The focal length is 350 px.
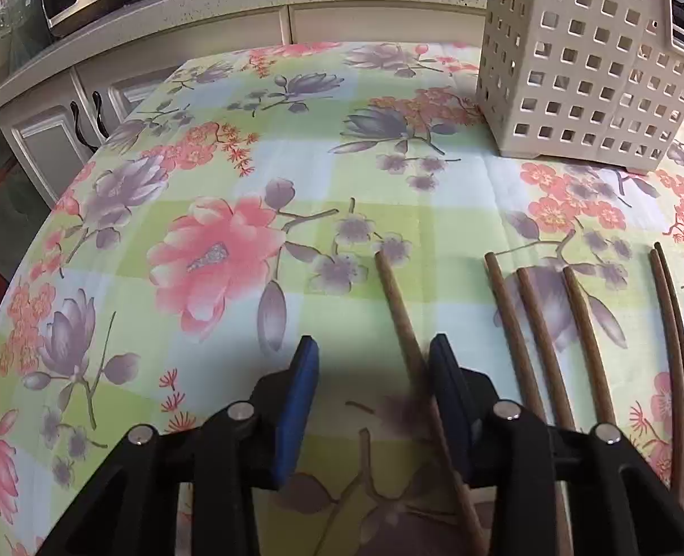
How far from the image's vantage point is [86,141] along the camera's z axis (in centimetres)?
47.7

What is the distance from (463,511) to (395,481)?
27mm

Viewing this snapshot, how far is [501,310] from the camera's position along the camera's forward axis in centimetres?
13.5

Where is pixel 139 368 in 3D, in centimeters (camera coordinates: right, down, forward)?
(-9.2, 4.1, 13.5)

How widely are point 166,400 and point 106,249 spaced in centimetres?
11.0

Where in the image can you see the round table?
(217, 204)

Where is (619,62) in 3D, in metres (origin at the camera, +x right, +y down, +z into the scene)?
(0.151, -0.119, 0.118)

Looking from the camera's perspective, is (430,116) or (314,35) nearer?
(430,116)

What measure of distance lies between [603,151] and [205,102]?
32.4 centimetres

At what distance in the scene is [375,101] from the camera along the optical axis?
24.0 cm

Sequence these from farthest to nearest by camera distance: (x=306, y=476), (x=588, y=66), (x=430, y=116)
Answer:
(x=430, y=116), (x=588, y=66), (x=306, y=476)

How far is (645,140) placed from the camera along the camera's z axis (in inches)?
6.07

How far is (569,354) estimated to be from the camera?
0.121m

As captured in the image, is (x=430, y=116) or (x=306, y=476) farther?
(x=430, y=116)

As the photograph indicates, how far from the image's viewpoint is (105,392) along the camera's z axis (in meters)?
0.128

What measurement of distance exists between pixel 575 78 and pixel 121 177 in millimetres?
310

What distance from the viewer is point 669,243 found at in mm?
145

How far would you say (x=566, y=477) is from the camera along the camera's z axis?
0.198 feet

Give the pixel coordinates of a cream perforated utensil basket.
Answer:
(579,58)
